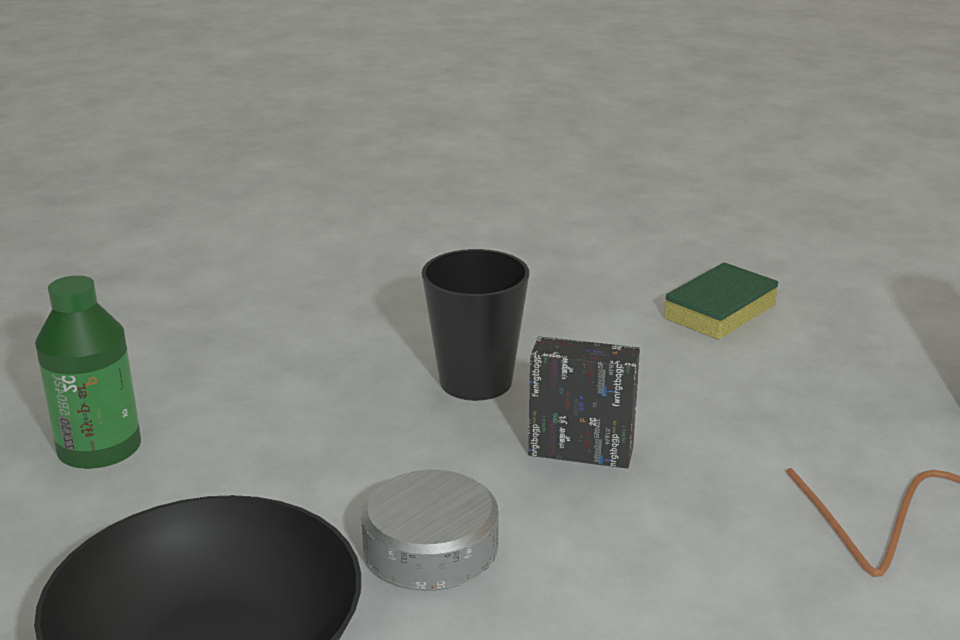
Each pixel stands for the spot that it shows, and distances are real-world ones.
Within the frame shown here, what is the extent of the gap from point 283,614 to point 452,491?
12.9 centimetres

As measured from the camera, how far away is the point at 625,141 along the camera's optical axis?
1.448 m

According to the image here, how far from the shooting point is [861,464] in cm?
86.7

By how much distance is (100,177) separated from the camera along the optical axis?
4.435 feet

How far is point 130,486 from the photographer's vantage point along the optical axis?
84.6 centimetres

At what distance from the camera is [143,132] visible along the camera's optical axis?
148.0cm

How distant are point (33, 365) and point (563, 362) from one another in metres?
0.442

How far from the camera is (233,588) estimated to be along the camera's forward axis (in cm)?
74.6

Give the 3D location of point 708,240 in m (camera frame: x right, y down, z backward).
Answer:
(0.221, -0.077, -1.202)

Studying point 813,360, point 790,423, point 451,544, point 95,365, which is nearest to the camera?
point 451,544

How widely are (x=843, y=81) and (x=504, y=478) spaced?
101.8 centimetres

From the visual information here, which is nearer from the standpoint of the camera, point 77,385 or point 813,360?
point 77,385

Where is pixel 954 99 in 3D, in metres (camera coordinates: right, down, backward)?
(0.605, -0.281, -1.583)

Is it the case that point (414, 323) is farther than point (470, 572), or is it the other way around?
point (414, 323)

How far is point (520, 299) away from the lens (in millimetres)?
912

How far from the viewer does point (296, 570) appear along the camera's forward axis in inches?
29.24

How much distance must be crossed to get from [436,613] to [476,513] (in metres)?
0.066
